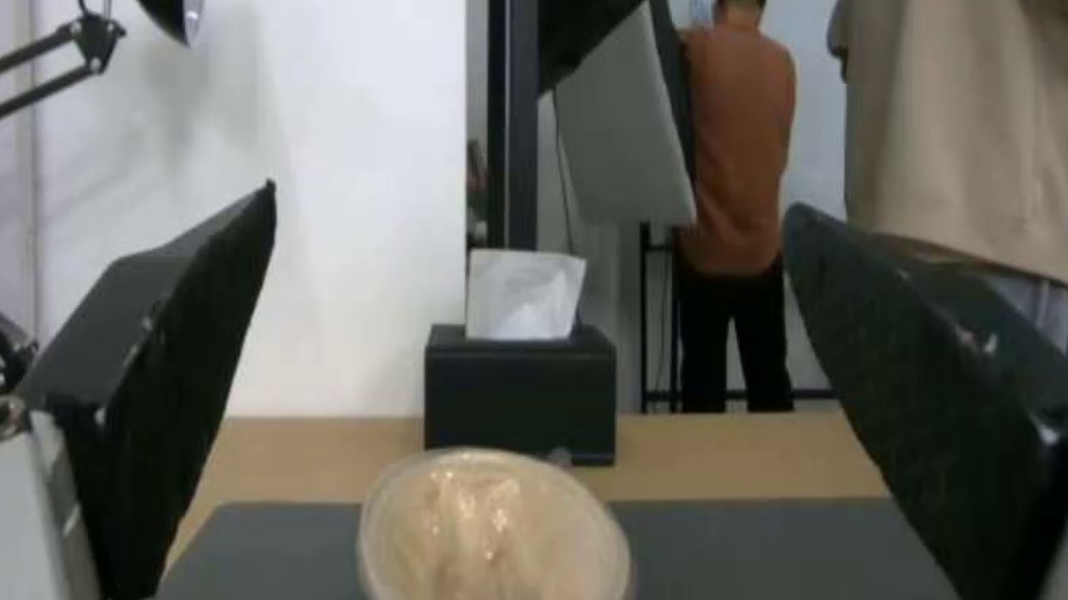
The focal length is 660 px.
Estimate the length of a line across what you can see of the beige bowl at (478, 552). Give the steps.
Real span ≈ 15.0 cm
Edges: (357, 552), (629, 552)
Span in the image = 629 − 357 = 272 px
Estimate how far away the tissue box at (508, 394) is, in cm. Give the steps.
Real span ≈ 19.7 cm
Edges: (425, 394), (615, 394)
Span in the image = 615 − 425 = 190 px
Depth = focal length × real span ÷ span in the image = 660 × 19.7 ÷ 190 = 68.4 cm
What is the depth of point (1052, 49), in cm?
104.5
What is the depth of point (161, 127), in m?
0.827
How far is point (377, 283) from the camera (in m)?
0.837
